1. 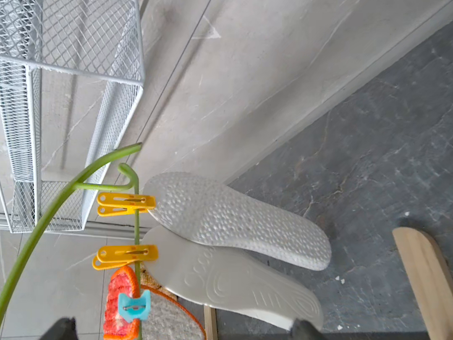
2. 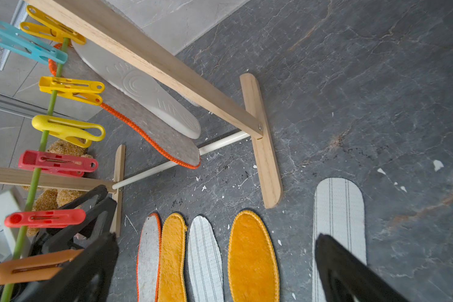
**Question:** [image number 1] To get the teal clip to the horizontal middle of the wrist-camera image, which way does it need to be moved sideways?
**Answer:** Right

